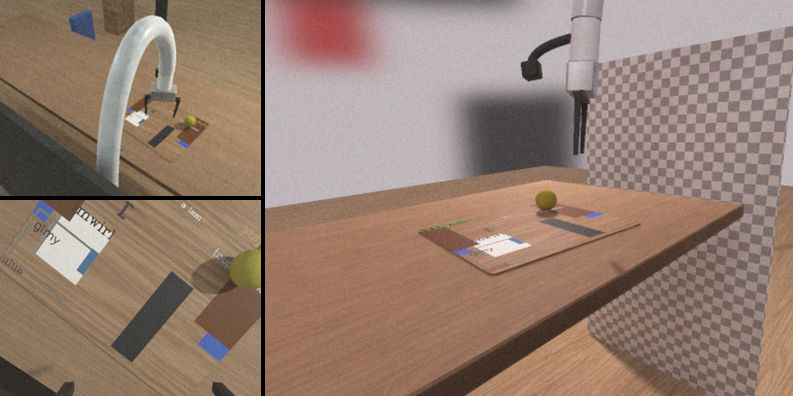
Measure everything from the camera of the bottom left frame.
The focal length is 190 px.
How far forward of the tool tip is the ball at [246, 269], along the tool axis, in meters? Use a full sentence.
The forward offset of the ball at [246, 269] from the gripper's fingertips along the tool axis is 0.081m.
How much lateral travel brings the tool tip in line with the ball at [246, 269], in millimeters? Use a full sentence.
The arm's lateral step to align the jaws with the ball at [246, 269] is 110mm to the right.
